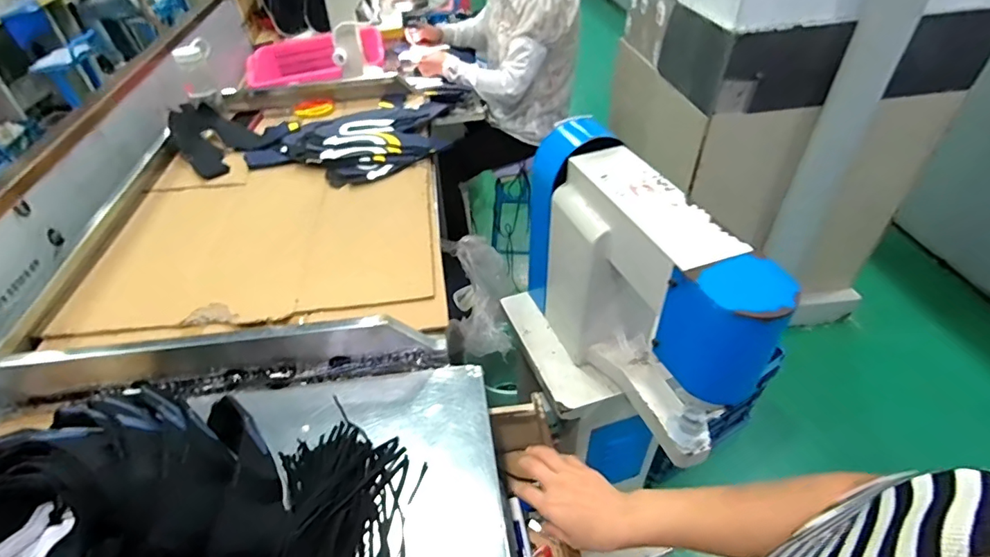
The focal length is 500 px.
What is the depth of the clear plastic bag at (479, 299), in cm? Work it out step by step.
Edge pixels: (474, 235), (480, 359)
True size ~ 36.4 cm
Size in the image = sqrt((480 - 474)**2 + (359 - 235)**2) = 124 px
Distance = focal length * true size / size in the image = 500 * 36.4 / 124 = 146.8 cm
